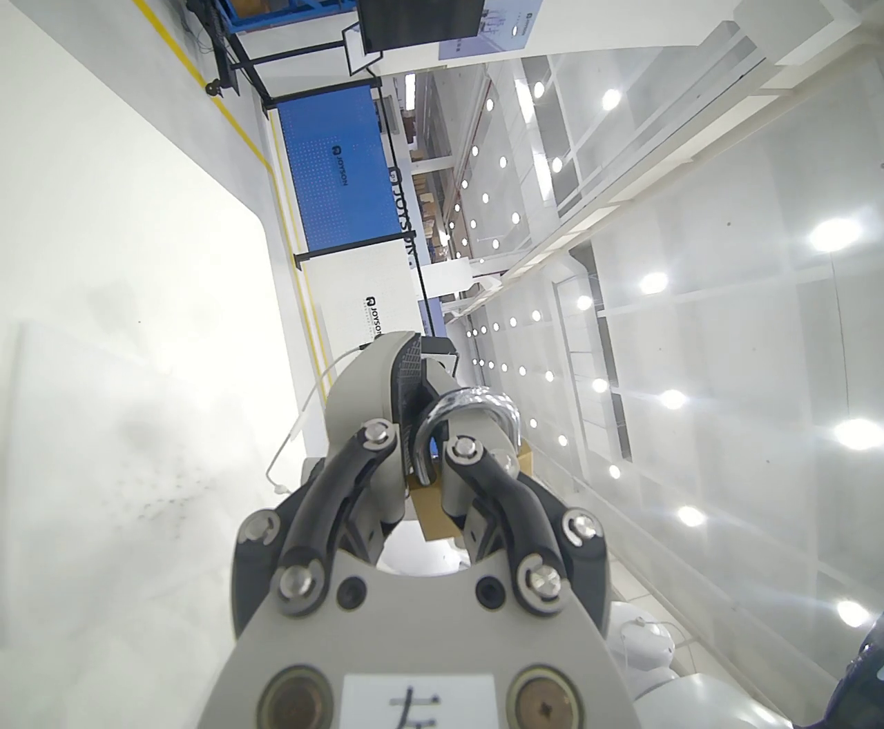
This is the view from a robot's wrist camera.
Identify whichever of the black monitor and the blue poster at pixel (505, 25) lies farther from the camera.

the blue poster

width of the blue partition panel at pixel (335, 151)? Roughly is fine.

about 83 cm

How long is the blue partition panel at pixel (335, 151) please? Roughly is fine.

about 133 cm

